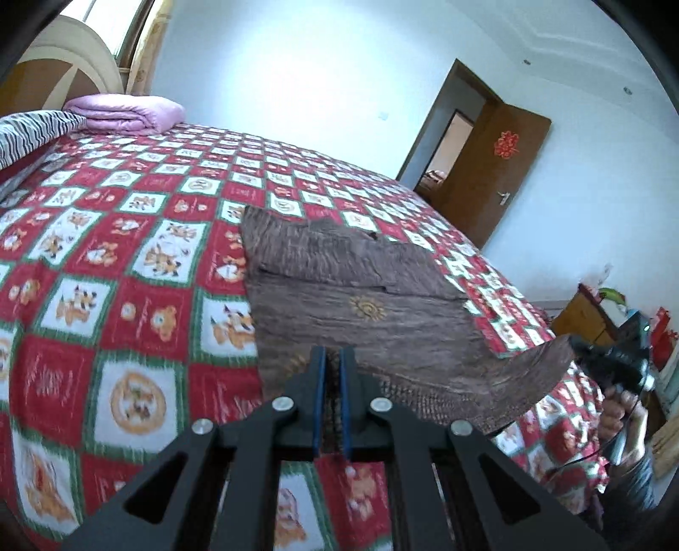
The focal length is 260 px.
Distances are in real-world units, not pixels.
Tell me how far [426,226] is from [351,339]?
668 millimetres

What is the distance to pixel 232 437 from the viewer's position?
0.06 meters

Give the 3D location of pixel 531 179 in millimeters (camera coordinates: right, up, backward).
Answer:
(1809, 984, -1695)

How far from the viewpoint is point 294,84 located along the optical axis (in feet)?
4.73

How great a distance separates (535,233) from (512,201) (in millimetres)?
379

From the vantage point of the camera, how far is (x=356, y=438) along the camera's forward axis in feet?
0.21

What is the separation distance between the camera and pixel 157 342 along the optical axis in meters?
0.18

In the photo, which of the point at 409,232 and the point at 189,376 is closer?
the point at 189,376

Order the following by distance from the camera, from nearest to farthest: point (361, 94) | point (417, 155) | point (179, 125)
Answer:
point (179, 125)
point (361, 94)
point (417, 155)

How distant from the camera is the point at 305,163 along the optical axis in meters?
0.87

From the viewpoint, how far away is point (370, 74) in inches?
60.43

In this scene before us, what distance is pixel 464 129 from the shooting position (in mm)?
3363

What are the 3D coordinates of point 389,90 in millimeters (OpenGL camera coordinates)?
(474, 1643, -1659)

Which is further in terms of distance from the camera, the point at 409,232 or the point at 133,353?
the point at 409,232

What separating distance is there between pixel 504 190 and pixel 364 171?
1.60 metres

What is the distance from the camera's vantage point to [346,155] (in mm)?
1960

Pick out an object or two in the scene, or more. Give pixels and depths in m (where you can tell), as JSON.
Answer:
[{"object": "rounded headboard", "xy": [72, 64]}, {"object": "folded lilac quilt", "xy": [127, 112]}, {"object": "open brown door", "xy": [505, 170], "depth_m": 1.883}, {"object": "small gold embroidered motif", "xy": [367, 307], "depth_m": 0.335}, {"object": "brown garment", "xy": [348, 288], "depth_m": 0.353}, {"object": "big bed", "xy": [140, 263], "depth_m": 0.231}]

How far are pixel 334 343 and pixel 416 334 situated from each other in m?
0.12
